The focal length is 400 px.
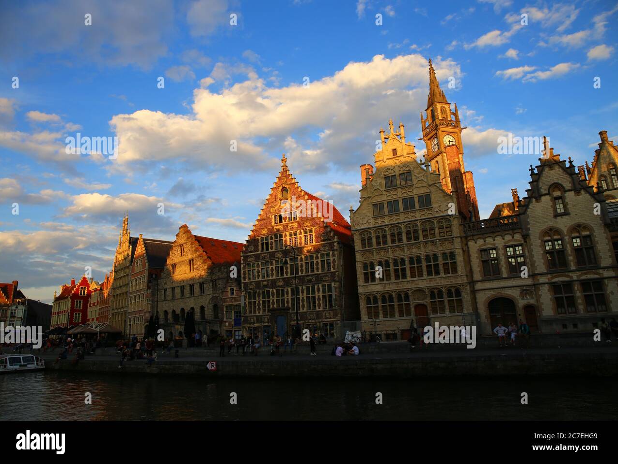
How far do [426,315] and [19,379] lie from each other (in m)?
37.7

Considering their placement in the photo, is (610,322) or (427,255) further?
(427,255)

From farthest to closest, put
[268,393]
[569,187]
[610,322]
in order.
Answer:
[569,187]
[610,322]
[268,393]

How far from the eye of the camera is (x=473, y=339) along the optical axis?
26.8m

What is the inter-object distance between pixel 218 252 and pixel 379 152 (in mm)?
29986

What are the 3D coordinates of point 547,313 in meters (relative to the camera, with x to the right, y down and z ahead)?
(20.32, 6.95, 34.46)

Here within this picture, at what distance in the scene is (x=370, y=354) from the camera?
93.8 ft

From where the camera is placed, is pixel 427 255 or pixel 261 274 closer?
pixel 427 255

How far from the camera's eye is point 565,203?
3544 centimetres

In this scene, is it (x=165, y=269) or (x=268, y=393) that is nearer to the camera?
(x=268, y=393)

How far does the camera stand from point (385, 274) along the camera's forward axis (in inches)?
1615

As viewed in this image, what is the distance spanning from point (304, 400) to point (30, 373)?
36595 millimetres

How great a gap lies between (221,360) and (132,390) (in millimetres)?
6320

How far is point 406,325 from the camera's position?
128 ft

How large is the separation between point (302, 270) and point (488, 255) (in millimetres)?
19254

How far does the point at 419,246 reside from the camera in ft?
131

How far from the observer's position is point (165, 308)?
6078cm

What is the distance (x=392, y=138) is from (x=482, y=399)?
3061 cm

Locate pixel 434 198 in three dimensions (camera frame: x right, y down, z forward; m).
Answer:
(12.30, -3.32, 39.82)

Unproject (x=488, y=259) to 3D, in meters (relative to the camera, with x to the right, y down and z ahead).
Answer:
(16.68, 2.59, 37.56)

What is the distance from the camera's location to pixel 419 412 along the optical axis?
632 inches

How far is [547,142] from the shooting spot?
37157 mm
